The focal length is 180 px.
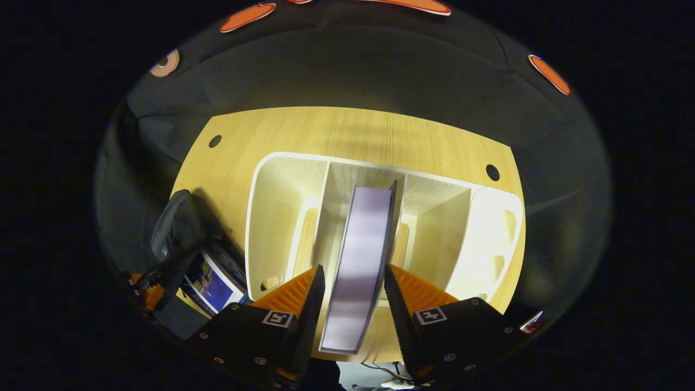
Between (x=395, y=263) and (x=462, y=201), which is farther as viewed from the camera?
(x=395, y=263)

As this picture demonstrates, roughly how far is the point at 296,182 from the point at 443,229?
22.6cm

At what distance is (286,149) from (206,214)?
27.2 centimetres

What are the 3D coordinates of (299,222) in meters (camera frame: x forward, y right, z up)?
(0.339, -0.097, -0.050)

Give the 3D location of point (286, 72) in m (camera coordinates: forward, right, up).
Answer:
(0.256, -0.128, 0.304)

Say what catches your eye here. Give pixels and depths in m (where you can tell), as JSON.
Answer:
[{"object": "blue cover", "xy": [213, 282], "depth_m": 0.261}, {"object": "white bookshelf", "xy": [283, 216], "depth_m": 0.276}, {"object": "upright book", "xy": [363, 255]}]

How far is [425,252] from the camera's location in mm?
262

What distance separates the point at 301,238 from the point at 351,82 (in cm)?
37.8

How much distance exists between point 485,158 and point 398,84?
0.315m

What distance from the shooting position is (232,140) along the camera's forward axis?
41.7 cm

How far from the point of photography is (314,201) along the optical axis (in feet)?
1.108

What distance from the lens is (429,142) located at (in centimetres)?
37.2

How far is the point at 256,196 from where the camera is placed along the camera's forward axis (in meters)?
0.188

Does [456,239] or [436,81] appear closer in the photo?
[456,239]

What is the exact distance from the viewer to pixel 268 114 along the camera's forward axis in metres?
0.433

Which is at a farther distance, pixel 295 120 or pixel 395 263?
pixel 295 120

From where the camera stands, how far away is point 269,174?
0.639 feet

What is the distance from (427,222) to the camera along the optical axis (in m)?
0.279
